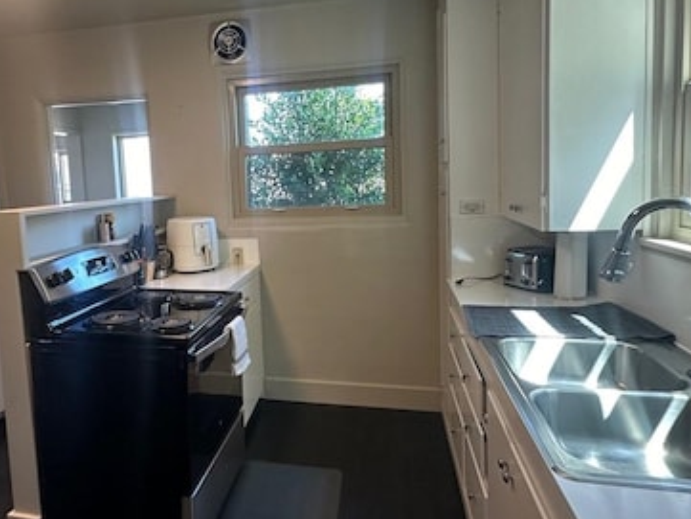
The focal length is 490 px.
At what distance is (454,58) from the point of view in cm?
249

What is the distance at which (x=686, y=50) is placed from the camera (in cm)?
176

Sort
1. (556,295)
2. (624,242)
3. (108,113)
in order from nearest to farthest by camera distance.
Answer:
(624,242) → (556,295) → (108,113)

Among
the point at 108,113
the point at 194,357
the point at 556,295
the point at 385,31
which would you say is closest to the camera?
the point at 194,357

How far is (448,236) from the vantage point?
2.67m

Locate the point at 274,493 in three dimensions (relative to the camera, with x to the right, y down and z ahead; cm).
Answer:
(-36, 108, 232)

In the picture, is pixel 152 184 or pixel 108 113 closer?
pixel 152 184

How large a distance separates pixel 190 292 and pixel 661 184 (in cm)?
195

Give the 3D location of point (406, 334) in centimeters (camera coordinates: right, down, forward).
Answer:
(33, 45, 317)

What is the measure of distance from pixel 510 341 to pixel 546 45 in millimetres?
1044

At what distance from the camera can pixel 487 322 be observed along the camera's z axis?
74.7 inches

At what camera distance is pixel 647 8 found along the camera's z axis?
5.96 ft

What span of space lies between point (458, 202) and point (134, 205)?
1.77 m

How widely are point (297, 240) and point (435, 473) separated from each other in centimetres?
149

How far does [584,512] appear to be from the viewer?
0.91m

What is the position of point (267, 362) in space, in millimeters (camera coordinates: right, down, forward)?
(-558, 681, 3254)

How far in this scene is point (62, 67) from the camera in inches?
119

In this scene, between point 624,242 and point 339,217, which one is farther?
point 339,217

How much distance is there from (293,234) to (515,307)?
4.82ft

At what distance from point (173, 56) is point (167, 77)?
0.46 ft

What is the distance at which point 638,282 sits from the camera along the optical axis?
198 cm

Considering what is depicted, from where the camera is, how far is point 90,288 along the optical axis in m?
2.00

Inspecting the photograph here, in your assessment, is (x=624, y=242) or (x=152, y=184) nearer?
(x=624, y=242)
